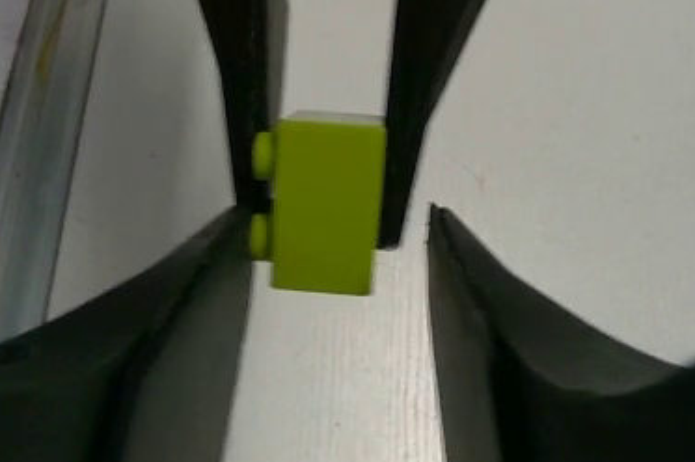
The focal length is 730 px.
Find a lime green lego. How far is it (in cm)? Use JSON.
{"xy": [327, 155], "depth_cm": 13.5}
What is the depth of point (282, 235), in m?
0.137
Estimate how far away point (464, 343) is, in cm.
8.7
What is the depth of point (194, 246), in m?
0.117
